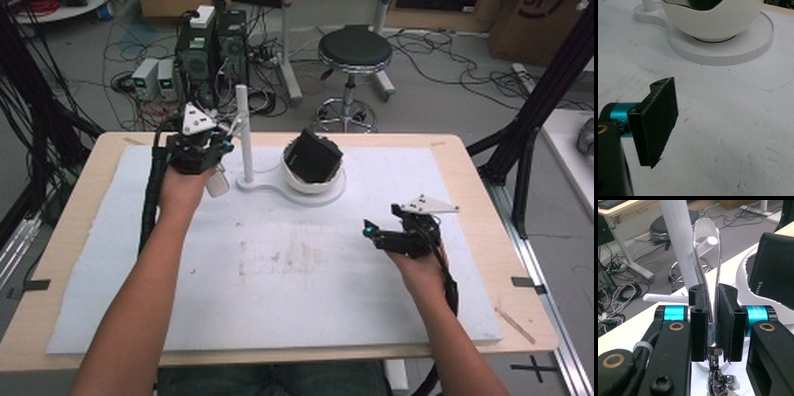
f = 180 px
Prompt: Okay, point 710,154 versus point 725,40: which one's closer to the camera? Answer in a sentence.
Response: Point 710,154 sits closer.

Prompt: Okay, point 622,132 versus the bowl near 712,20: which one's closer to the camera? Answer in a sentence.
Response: Point 622,132 sits closer.

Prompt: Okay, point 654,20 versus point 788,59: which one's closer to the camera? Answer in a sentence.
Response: Point 788,59 sits closer.

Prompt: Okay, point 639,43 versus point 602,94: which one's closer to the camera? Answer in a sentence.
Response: Point 602,94 sits closer.

